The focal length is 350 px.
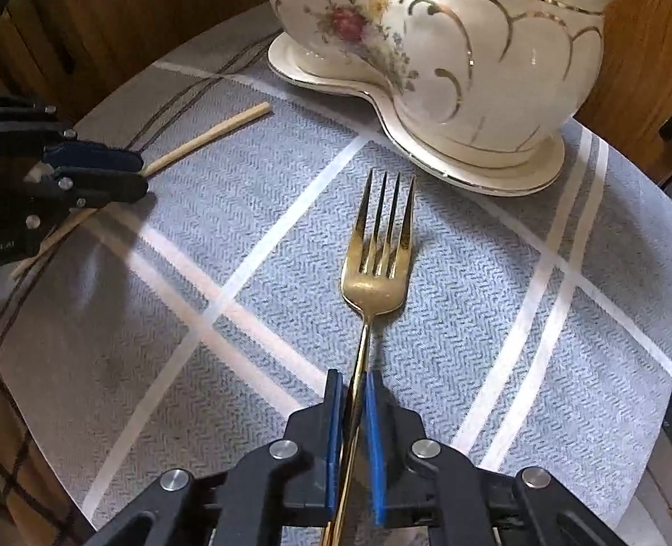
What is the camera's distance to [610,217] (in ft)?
0.51

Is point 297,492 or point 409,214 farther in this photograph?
point 409,214

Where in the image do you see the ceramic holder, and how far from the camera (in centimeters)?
(469, 55), 9.0 centimeters

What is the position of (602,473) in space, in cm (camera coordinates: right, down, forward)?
(11.7, 8.6, 10.2)

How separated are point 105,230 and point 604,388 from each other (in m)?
0.26

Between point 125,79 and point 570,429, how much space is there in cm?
49.1

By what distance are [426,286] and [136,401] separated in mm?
133

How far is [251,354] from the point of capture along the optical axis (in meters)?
0.13

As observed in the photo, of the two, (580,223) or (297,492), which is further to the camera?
(580,223)

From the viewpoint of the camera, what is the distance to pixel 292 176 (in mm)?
168

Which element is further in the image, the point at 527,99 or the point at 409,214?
the point at 409,214

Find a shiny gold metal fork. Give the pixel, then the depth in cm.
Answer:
(376, 265), 14.4 cm

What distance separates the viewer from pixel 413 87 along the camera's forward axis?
11.9cm

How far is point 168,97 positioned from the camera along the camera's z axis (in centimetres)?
20.5

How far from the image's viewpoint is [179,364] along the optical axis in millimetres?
131

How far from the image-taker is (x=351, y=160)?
17.2 centimetres

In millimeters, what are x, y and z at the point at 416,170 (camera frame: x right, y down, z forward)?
(39, -51, 167)

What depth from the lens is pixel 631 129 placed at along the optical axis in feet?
0.72

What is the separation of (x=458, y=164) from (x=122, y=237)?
16.6cm
